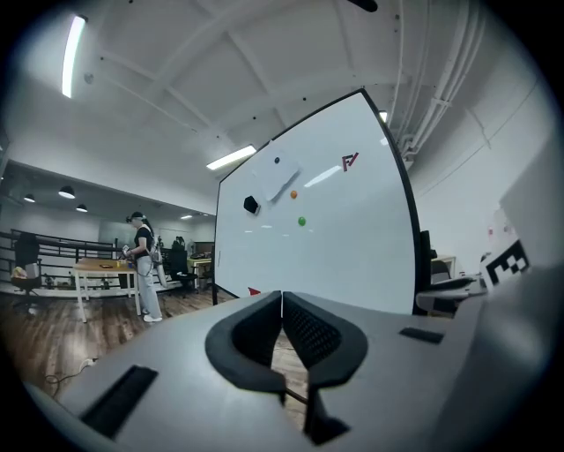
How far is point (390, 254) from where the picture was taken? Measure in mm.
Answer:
287 mm
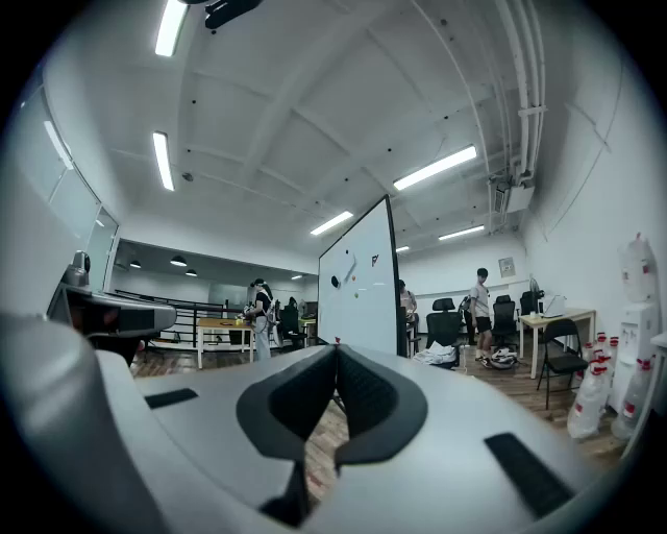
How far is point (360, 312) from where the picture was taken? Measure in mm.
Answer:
919 mm
